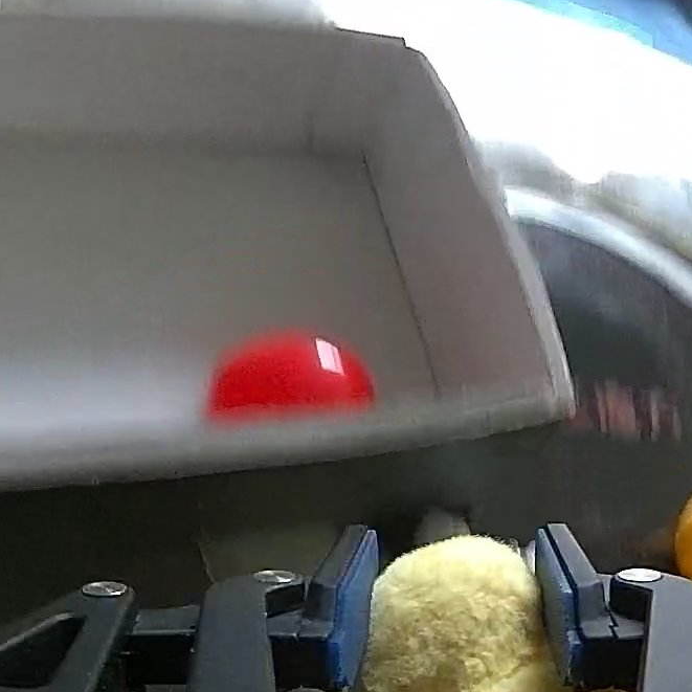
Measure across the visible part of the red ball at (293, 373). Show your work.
Real span ≈ 5.0 cm
Opposite edges: (213, 380), (364, 367)
Apparent span = √((364 - 213)² + (380 - 367)²) = 152 px
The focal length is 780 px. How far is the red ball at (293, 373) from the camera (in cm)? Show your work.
Distance = focal length · real span / apparent span = 780 · 5.0 / 152 = 25.7 cm
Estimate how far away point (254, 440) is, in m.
0.181
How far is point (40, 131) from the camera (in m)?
0.287
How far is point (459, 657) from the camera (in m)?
0.119
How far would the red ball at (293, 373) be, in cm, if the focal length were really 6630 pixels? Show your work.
Distance = focal length · real span / apparent span = 6630 · 5.0 / 152 = 218.1 cm
